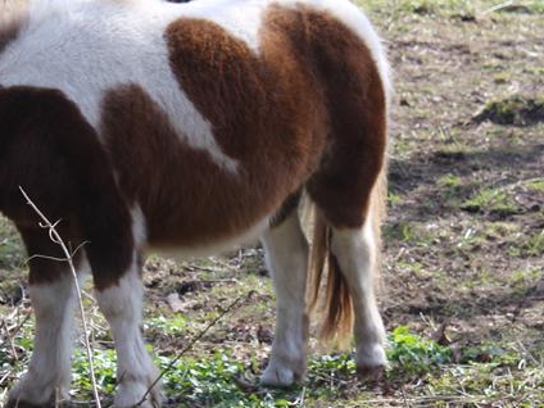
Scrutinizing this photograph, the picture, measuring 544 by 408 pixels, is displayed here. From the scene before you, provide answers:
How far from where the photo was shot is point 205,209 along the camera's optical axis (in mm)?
5456

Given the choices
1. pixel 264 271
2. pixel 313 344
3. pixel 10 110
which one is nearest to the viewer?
pixel 10 110

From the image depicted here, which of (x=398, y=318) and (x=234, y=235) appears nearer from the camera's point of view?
(x=234, y=235)

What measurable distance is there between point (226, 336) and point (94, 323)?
1.93 feet

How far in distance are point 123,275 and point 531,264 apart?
2.84m

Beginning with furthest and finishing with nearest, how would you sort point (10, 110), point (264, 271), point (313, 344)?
point (264, 271) → point (313, 344) → point (10, 110)

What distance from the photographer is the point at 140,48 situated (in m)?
5.36

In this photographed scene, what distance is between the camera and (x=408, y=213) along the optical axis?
8.14 m

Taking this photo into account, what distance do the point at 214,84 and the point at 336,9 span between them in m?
0.74

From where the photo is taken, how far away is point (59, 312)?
5.32 metres

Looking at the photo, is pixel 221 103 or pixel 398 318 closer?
pixel 221 103

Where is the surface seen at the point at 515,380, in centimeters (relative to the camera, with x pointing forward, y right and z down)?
(569, 91, 66)

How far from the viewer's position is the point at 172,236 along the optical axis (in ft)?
18.0

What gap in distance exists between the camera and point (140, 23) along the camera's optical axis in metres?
5.45

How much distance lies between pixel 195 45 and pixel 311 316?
1352mm

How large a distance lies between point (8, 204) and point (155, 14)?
93 cm

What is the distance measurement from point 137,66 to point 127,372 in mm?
1108

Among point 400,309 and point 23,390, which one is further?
point 400,309

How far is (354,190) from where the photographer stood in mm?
5933

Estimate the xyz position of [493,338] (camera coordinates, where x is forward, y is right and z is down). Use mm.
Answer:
(6494, 942, 575)

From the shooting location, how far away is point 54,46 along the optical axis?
5249mm

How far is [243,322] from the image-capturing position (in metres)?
6.73

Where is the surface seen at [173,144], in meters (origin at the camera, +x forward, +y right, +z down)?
(5.34, -0.35, -0.21)
